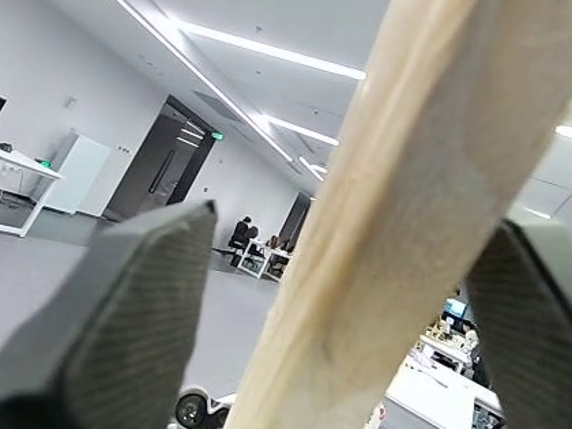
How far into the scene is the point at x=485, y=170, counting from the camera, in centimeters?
6.8

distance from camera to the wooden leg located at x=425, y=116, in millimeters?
63

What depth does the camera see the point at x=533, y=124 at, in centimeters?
6.4

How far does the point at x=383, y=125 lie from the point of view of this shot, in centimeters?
6.8

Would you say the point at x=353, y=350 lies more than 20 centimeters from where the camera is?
nope

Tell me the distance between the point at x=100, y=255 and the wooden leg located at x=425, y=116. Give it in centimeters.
5.7

